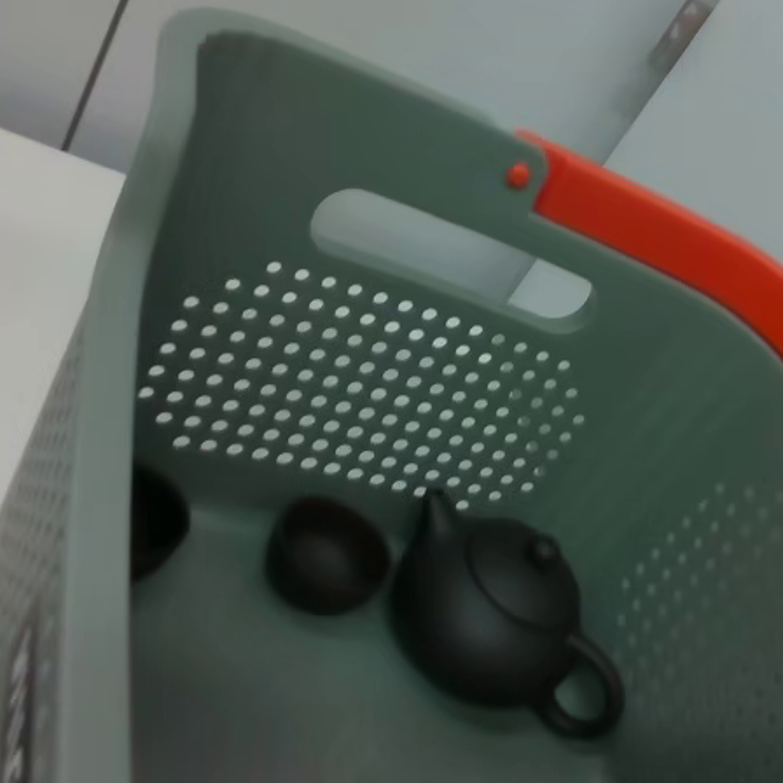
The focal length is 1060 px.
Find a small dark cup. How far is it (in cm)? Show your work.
Location: (324, 554)
Edge pixels: (271, 532), (379, 586)
Span in the image = √((379 − 271)² + (586 − 532)²) = 121 px
Actual span ≈ 4.7 cm
Distance = focal length × actual span ÷ span in the image = 1060 × 4.7 ÷ 121 = 41.2 cm
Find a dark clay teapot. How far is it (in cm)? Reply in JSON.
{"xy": [497, 616], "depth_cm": 40.0}
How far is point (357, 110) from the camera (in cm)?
31.6
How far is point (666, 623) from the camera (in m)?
0.423
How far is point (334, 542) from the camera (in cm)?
42.0
